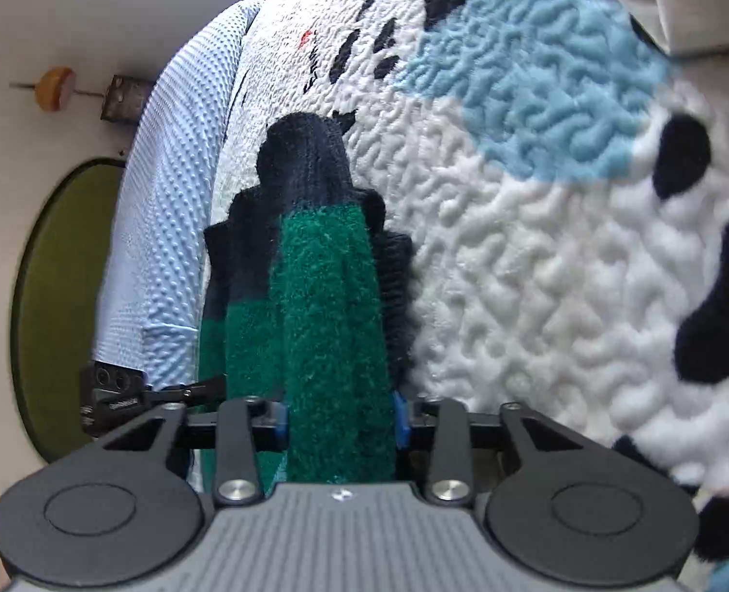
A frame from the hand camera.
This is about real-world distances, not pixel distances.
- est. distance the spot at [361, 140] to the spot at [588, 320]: 6.7 inches
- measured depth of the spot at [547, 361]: 4.1 inches
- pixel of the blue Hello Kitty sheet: not visible
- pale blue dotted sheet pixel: [163, 202]
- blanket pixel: [526, 274]
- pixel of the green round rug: [52, 299]
